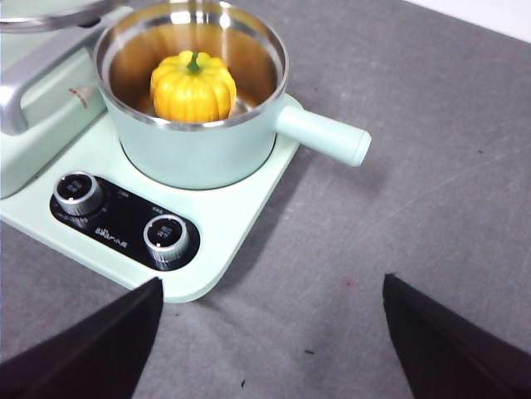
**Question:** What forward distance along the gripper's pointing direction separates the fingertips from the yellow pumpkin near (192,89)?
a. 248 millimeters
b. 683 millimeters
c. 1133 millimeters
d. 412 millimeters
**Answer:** a. 248 millimeters

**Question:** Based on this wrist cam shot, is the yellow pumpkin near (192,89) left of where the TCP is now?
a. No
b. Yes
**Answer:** b. Yes

